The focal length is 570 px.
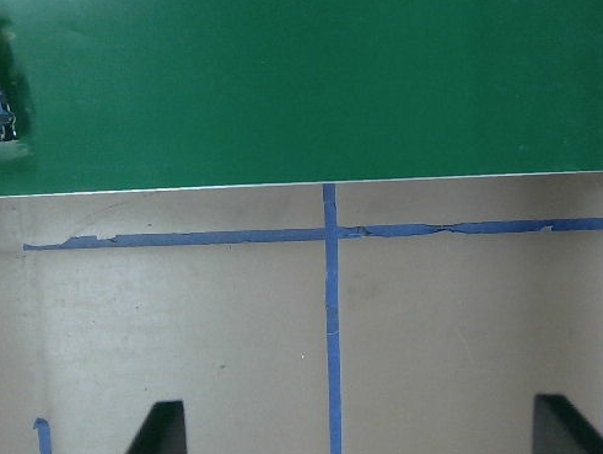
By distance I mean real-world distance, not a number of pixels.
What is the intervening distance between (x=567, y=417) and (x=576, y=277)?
386mm

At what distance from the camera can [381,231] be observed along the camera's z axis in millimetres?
470

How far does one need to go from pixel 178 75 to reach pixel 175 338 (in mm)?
221

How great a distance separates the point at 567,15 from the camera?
1.237 feet

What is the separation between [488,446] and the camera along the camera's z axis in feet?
1.64

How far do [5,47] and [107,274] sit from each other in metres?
0.19

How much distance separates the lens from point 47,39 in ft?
1.25

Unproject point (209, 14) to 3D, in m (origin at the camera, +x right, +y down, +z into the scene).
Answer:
(-0.061, -0.142, 0.377)

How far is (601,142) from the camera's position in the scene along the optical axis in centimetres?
38.6

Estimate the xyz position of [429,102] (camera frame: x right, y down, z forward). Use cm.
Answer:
(8.7, -8.4, 38.4)

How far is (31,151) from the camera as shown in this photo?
391 mm

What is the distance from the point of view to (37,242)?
47.0 centimetres

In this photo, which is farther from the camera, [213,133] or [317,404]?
[317,404]

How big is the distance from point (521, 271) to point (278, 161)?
23.3 cm

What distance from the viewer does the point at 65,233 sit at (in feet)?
1.54

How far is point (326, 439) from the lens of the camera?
49.9 cm

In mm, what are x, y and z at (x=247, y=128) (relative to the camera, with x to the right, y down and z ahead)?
(-37, -67, 386)

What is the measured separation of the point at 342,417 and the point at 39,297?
0.27 meters

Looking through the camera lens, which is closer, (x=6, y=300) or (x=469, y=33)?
(x=469, y=33)

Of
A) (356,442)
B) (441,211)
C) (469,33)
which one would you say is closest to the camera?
(469,33)

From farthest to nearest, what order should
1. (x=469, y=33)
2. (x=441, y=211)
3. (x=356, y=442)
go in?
(x=356, y=442), (x=441, y=211), (x=469, y=33)

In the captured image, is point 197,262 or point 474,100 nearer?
point 474,100

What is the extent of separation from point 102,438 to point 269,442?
0.14m
